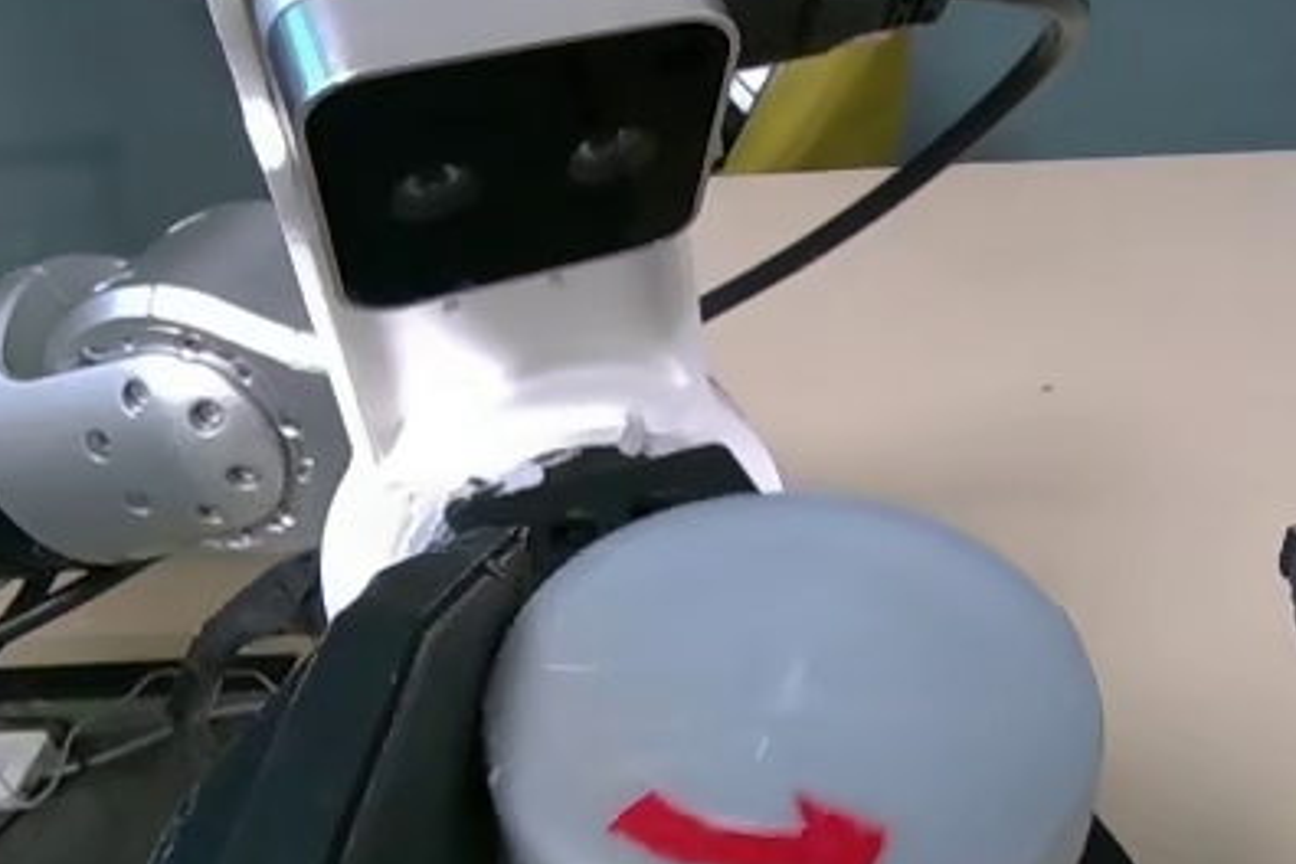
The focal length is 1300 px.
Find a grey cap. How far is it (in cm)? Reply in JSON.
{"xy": [796, 728], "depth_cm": 10.2}
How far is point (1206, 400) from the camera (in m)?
0.463
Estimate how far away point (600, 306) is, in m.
0.171
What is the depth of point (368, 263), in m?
0.138
